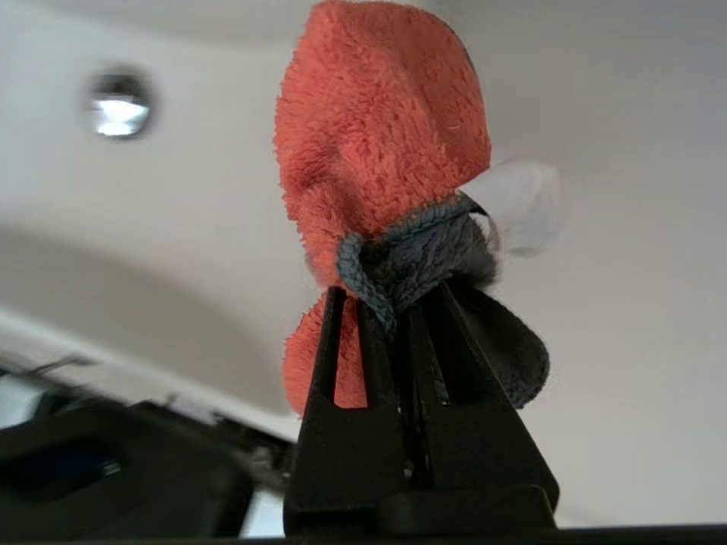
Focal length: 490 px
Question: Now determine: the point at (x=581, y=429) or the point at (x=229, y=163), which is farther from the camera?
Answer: the point at (x=229, y=163)

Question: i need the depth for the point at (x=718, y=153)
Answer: 32.3 centimeters

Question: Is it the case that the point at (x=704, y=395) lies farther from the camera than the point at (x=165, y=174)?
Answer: no

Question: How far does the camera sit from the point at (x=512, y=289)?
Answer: 37.0 centimeters

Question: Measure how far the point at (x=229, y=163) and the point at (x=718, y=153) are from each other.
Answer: 39.2 centimeters

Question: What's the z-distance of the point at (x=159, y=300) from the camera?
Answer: 49.9 centimeters

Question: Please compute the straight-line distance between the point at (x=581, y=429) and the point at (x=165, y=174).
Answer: 45.0 centimeters

